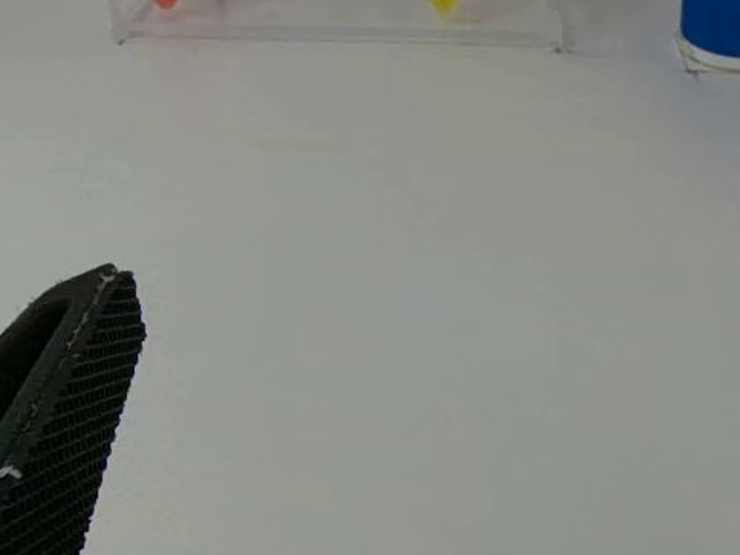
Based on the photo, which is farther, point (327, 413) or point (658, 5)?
point (658, 5)

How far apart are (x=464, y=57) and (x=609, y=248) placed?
178 mm

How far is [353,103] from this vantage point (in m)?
0.473

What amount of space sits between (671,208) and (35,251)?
0.247 m

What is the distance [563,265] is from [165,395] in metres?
0.151

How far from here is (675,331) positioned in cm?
33.3

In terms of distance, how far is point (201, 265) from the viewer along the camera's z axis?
37.1cm

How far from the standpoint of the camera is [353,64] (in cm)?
50.7

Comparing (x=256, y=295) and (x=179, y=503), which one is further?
(x=256, y=295)

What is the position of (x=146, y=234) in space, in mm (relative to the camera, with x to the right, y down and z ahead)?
(-84, -16, 387)

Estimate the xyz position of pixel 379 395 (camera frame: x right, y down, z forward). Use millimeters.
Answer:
(4, 37, 311)

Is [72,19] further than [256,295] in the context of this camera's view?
Yes

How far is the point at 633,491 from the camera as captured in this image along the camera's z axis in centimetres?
27.5

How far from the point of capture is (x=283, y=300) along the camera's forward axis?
0.352m

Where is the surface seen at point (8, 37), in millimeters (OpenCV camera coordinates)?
(-188, -125, 542)

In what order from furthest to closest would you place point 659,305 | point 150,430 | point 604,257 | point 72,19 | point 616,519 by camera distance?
1. point 72,19
2. point 604,257
3. point 659,305
4. point 150,430
5. point 616,519

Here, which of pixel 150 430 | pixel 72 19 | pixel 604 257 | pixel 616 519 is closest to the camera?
pixel 616 519

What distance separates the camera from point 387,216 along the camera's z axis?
0.394m

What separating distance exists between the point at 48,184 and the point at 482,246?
18.1cm

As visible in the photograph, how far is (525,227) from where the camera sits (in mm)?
386

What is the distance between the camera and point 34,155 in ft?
1.442

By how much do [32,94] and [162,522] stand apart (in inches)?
11.11

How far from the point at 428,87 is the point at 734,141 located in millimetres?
146
